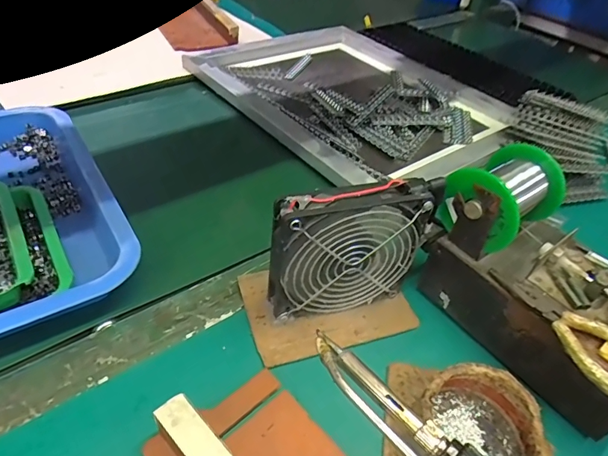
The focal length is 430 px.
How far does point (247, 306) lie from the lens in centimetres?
38.2

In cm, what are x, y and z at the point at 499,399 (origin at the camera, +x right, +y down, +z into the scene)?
(14.7, 12.9, 32.5)

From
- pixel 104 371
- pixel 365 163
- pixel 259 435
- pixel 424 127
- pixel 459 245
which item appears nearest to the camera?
pixel 259 435

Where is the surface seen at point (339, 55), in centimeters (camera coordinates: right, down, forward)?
(6.9, -33.7, 84.6)

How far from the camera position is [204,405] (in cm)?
32.6

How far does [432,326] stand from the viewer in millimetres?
409

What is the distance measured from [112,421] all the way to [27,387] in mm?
69

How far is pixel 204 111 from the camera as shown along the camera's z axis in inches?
26.81

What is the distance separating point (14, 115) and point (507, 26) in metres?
1.30

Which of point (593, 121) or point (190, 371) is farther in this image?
point (593, 121)

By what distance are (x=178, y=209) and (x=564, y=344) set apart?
0.56 metres

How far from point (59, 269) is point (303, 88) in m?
0.48

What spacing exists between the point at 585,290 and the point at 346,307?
0.611 feet

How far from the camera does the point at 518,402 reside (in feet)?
1.01

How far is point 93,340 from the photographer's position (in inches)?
13.68

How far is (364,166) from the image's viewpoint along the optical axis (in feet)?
1.83

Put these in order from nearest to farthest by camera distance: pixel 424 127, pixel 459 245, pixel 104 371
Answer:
1. pixel 104 371
2. pixel 459 245
3. pixel 424 127

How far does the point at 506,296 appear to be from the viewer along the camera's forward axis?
336mm

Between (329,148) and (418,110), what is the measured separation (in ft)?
0.63

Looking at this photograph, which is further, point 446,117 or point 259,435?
point 446,117

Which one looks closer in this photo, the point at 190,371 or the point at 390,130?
the point at 190,371

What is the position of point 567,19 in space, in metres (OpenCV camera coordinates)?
(0.735, -0.580, 1.206)

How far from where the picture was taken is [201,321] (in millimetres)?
371
